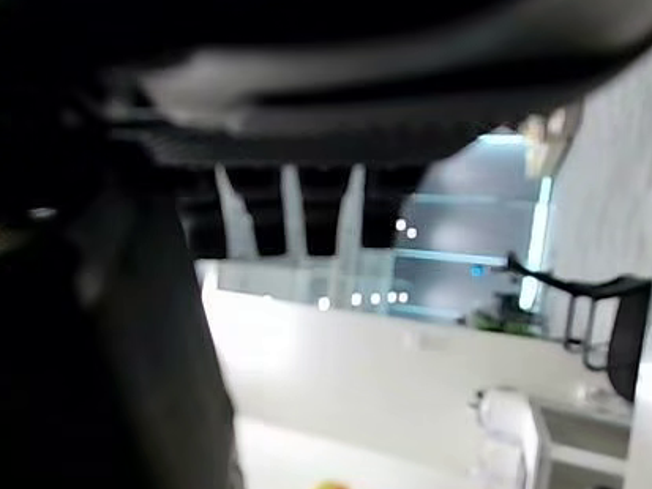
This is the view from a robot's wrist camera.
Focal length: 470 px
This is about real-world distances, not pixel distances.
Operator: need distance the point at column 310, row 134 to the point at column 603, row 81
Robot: Roughly 3.6 centimeters.
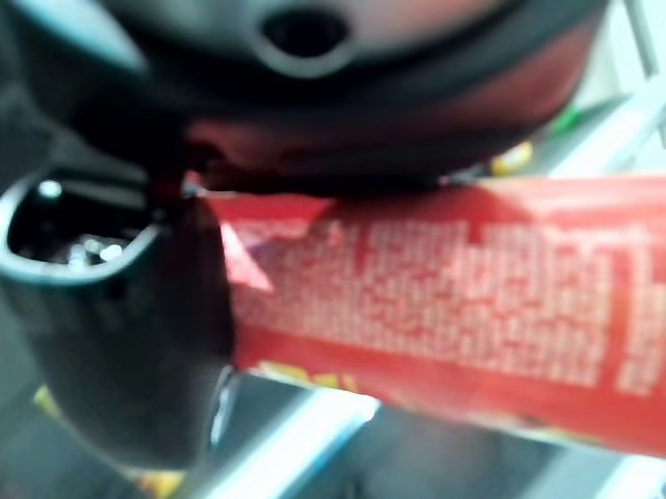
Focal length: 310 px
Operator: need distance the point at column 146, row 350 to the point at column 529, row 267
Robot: Roughly 8.1 centimeters.
